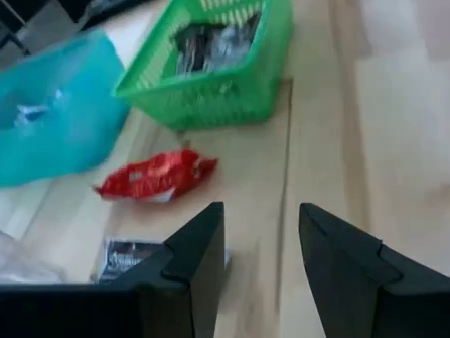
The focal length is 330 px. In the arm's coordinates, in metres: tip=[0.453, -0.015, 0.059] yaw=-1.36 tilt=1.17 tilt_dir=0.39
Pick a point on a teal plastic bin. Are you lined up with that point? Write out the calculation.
Teal plastic bin: pixel (9, 151)
Where the gripper would land if lowered straight down: (308, 286)
Offset right in the image ≈ -0.223 m
Offset up in the image ≈ 0.135 m
Image right, in the arm's axes = (cos(yaw), sin(yaw)) = (cos(-1.36), sin(-1.36)) = (0.209, -0.978)
Image up, in the arm's axes = (-sin(yaw), cos(yaw)) = (0.978, 0.209)
Move = offset right * image right + offset up * image up = -0.223 * (0.209, -0.978) + 0.135 * (0.978, 0.209) = (0.085, 0.246) m
New position = tip + move = (0.453, -0.015) + (0.085, 0.246) = (0.538, 0.231) m
Distance to move = sqrt(0.085^2 + 0.246^2) = 0.260 m
Lined up (within 0.02 m)? 0.260 >= 0.02, so no
